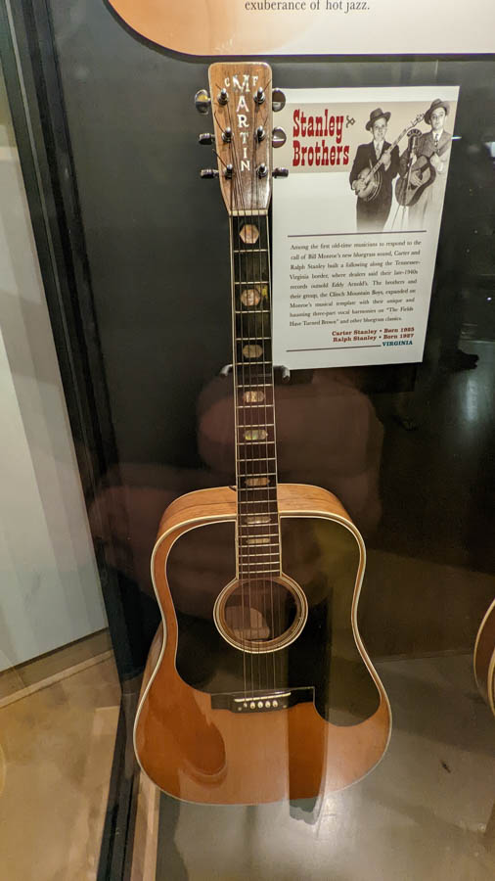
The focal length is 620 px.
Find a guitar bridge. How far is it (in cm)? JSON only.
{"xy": [262, 700], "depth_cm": 88.5}
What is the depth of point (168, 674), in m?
0.865
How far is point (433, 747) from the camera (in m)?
1.061
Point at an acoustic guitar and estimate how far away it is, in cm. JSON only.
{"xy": [257, 561], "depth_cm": 85.1}
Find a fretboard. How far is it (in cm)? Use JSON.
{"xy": [254, 397], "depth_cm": 81.8}
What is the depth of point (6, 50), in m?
0.742
